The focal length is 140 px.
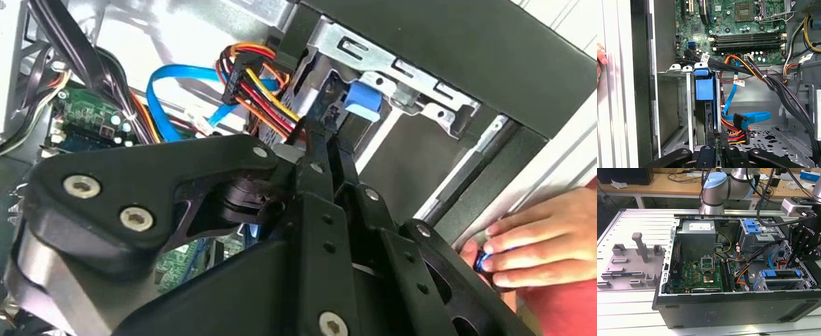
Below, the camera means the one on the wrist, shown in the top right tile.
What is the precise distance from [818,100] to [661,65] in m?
0.216

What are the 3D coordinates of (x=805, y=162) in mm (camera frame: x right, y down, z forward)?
(133, 105, 188)

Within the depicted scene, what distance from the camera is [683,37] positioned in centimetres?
32.1

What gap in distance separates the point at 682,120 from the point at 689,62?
15.0cm

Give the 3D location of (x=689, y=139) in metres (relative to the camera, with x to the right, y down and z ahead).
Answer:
(-0.025, 0.071, 0.185)

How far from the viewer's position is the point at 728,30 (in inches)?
12.27

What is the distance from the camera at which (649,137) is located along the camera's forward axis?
169 mm

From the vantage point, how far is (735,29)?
1.019ft

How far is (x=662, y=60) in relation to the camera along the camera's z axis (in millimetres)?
227

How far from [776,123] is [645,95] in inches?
11.57

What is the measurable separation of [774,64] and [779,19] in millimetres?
94

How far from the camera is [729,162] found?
9.5 centimetres

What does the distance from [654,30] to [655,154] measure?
6.15 inches

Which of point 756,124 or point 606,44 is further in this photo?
point 606,44

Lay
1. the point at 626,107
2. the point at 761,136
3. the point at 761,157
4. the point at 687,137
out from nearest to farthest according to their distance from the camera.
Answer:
the point at 761,157 < the point at 687,137 < the point at 761,136 < the point at 626,107

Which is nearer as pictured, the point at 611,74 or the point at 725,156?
the point at 725,156

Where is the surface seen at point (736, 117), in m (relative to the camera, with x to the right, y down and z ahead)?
(0.039, 0.043, 0.189)

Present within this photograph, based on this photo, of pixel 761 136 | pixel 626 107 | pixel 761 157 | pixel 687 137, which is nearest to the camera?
pixel 761 157

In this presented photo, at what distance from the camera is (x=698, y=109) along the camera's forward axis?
18.4 centimetres

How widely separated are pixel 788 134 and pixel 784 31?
0.221 metres

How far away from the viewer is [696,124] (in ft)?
0.607

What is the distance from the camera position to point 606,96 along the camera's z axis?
36.3cm

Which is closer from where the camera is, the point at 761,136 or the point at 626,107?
the point at 761,136
